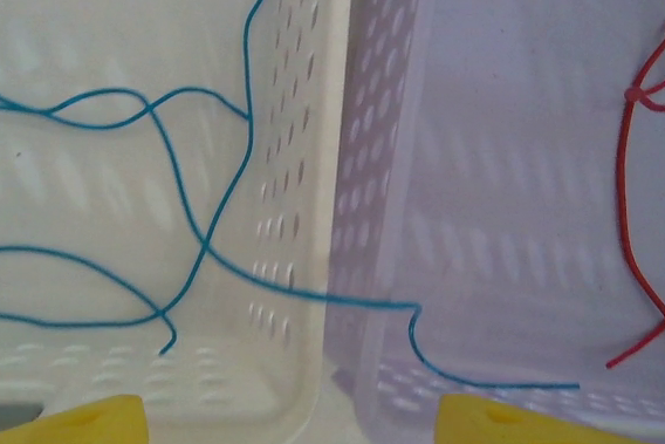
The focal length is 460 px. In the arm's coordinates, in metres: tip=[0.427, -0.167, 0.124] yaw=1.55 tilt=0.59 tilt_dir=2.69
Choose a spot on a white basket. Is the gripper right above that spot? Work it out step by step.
White basket: at (282, 138)
Spot straight below the gripper: (262, 389)
Gap right in the picture ≈ 0.014 m
Gap up in the picture ≈ 0.076 m
Picture right, in the arm's axes = (cos(yaw), sin(yaw)) = (cos(1.55), sin(1.55)) = (0.021, 1.000)
Picture up, in the arm's axes = (-sin(yaw), cos(yaw)) = (-1.000, 0.021)
Move = gap right × picture right + gap up × picture up = 0.014 × (0.021, 1.000) + 0.076 × (-1.000, 0.021) = (-0.076, 0.016) m
Target = tip + move = (0.427, -0.167) + (-0.076, 0.016) = (0.351, -0.151) m
Distance to move = √((-0.076)² + 0.016²) = 0.078 m
Lined up (within 0.02 m)? 0.078 ≥ 0.02, so no
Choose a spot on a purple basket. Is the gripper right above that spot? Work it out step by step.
Purple basket: at (388, 138)
Spot straight below the gripper: (262, 389)
Gap right in the picture ≈ 0.071 m
Gap up in the picture ≈ 0.090 m
Picture right, in the arm's axes = (cos(yaw), sin(yaw)) = (cos(1.55), sin(1.55)) = (0.021, 1.000)
Picture up, in the arm's axes = (-sin(yaw), cos(yaw)) = (-1.000, 0.021)
Move = gap right × picture right + gap up × picture up = 0.071 × (0.021, 1.000) + 0.090 × (-1.000, 0.021) = (-0.089, 0.073) m
Target = tip + move = (0.427, -0.167) + (-0.089, 0.073) = (0.338, -0.094) m
Distance to move = √((-0.089)² + 0.073²) = 0.115 m
Lined up (within 0.02 m)? 0.115 ≥ 0.02, so no
